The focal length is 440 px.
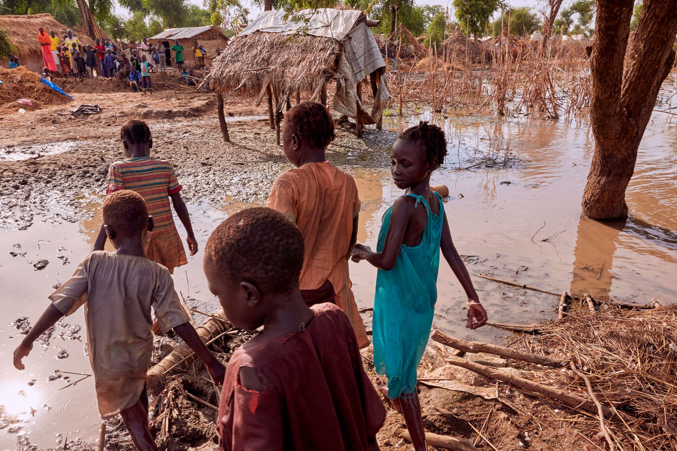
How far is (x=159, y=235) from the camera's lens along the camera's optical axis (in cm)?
303

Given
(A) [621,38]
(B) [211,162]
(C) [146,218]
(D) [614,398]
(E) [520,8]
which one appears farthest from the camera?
(E) [520,8]

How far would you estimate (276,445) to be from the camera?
0.96m

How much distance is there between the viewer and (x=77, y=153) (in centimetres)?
921

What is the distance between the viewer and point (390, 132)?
11.9m

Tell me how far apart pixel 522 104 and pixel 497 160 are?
18.8 ft

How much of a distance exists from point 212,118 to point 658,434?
13955 mm

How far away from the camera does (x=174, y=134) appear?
11.4 meters

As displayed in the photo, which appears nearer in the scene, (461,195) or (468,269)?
(468,269)

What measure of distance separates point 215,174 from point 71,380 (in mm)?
5453

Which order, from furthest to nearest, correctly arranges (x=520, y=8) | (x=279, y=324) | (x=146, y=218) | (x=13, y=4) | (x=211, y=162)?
(x=520, y=8)
(x=13, y=4)
(x=211, y=162)
(x=146, y=218)
(x=279, y=324)

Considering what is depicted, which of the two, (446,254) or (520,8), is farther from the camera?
(520,8)

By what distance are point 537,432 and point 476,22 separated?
28.5 meters

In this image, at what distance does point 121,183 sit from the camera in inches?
109

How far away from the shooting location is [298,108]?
6.73 feet

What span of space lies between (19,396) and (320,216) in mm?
2418

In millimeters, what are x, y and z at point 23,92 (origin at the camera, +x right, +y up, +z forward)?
(-10931, 4611, 15219)

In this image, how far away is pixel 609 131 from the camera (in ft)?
17.6

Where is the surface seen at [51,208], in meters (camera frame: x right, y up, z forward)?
(-4.19, 0.24, 6.39)

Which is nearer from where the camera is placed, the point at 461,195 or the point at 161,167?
the point at 161,167

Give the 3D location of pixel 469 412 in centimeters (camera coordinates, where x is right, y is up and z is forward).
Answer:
(75, -107, 251)

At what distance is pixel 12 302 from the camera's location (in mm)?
3992

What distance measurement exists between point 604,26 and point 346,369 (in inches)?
197
